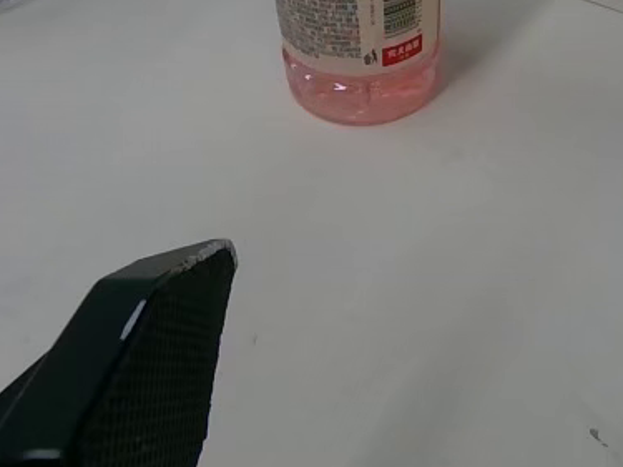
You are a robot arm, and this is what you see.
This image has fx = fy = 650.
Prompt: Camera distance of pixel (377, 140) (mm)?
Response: 249

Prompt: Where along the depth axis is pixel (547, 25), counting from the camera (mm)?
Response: 281

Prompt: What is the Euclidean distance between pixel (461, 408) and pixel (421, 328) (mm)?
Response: 27

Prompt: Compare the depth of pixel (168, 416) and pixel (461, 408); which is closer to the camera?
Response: pixel (168, 416)

